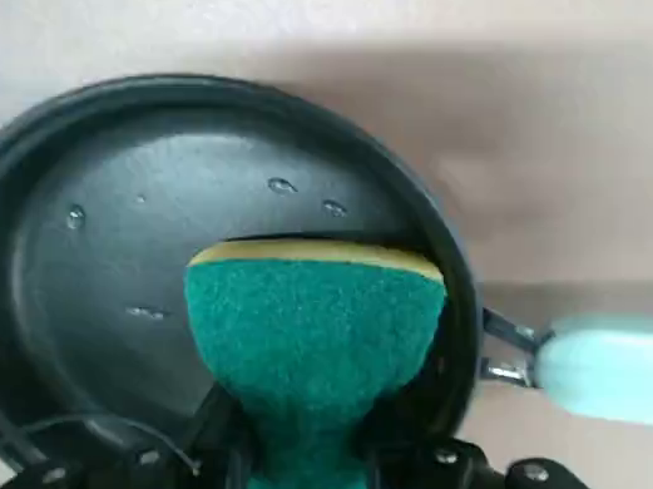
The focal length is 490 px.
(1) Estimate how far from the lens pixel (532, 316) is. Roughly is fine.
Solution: Depth: 6 in.
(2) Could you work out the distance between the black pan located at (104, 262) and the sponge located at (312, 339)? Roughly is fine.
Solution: About 3 in, straight-line.
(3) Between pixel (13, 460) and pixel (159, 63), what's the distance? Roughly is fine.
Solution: Close to 6 in.
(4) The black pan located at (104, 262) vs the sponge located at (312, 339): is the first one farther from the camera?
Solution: yes
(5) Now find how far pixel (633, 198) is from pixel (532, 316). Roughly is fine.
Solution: It's about 2 in.
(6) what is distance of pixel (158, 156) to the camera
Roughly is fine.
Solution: About 6 in.
